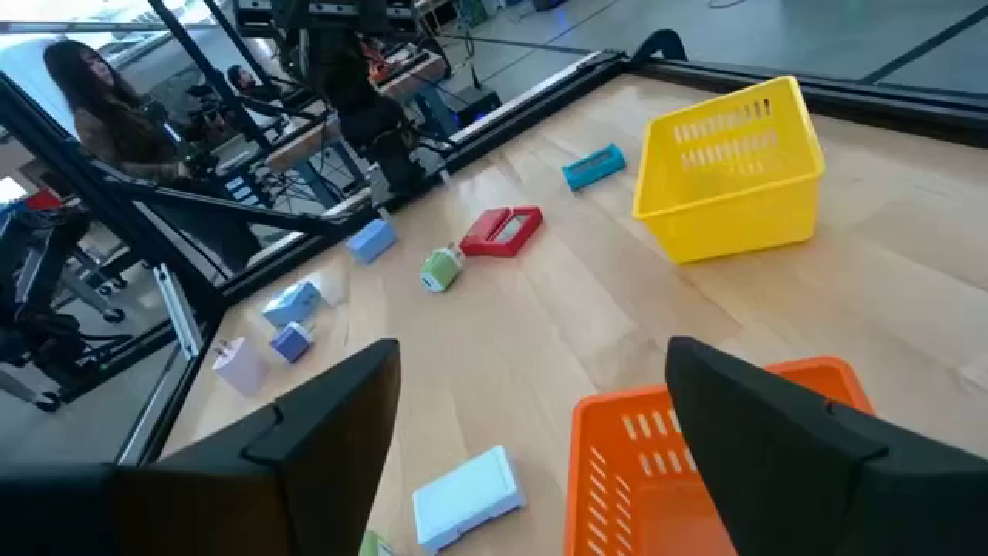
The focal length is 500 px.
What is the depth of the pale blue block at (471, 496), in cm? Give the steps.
Actual size ≈ 6.1 cm
Opposite edges: (417, 526), (513, 473)
Size in the image = √((513 - 417)² + (526 - 473)²) = 110 px
Distance from the camera = focal length · actual size / size in the image = 500 · 6.1 / 110 = 27.7 cm
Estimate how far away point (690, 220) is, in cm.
32.7
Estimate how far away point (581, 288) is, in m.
0.399
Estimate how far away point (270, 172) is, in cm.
197.8
